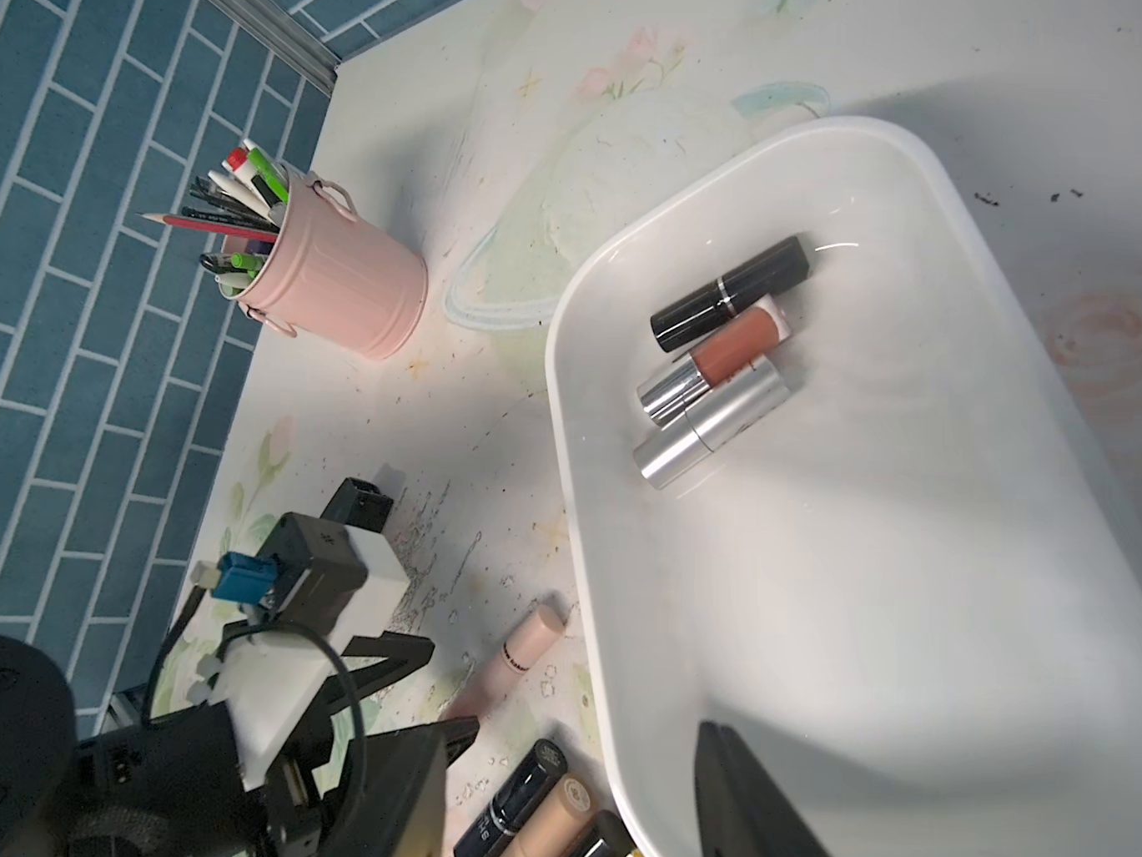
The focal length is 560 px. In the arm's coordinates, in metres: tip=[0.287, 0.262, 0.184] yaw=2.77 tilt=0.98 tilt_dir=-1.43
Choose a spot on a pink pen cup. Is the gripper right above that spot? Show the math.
Pink pen cup: at (339, 281)
Going straight down, the gripper lands at: (812, 696)
Gap right in the image ≈ -0.264 m
Gap up in the image ≈ 0.243 m
Image right, in the arm's axes = (cos(yaw), sin(yaw)) = (cos(2.77), sin(2.77)) = (-0.932, 0.363)
Image up, in the arm's axes = (-sin(yaw), cos(yaw)) = (-0.363, -0.932)
Move = gap right · image right + gap up · image up = -0.264 · (-0.932, 0.363) + 0.243 · (-0.363, -0.932) = (0.158, -0.322) m
Goal = tip + move = (0.287, 0.262) + (0.158, -0.322) = (0.445, -0.060) m
Distance to move = √(0.158² + (-0.322)²) = 0.359 m
Lined up (within 0.02 m)? 0.359 ≥ 0.02, so no
